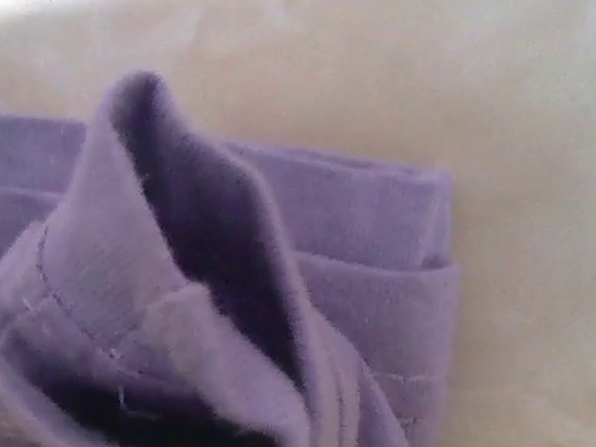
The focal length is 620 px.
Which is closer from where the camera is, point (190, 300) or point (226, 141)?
point (190, 300)

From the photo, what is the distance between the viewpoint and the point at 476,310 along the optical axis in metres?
0.09

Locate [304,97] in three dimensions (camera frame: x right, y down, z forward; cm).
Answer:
(0.1, -1.8, 9.0)

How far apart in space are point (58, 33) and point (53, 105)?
0.01 meters

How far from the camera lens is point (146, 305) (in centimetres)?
7.2

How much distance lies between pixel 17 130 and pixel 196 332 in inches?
1.97

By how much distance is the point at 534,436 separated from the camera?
0.290 ft

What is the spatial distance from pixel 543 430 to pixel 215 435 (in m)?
0.05

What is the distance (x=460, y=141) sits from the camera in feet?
0.29

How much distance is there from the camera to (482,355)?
0.09 meters

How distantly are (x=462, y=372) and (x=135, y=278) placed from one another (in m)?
0.05

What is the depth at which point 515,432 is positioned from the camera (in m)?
0.09

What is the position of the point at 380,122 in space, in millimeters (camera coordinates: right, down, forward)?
(11, -14, 89)

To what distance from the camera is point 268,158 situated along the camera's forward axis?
8.8cm

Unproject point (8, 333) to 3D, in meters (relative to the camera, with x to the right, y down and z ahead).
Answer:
(-0.037, 0.014, 0.075)

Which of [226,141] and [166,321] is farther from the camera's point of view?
[226,141]

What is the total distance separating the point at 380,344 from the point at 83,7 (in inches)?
2.67

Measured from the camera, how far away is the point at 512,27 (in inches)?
3.36

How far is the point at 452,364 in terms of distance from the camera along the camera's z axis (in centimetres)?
9.0
